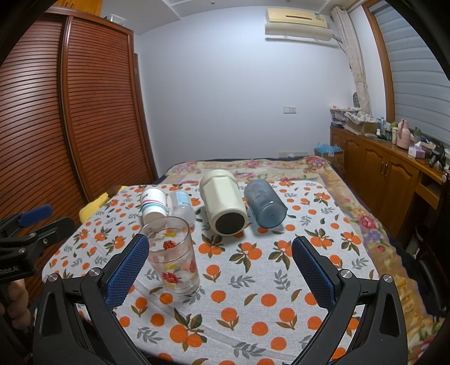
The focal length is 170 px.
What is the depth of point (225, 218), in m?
0.30
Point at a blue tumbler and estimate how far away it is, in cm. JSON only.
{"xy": [267, 208], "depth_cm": 30.5}
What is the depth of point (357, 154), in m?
1.33
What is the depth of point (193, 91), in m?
2.01
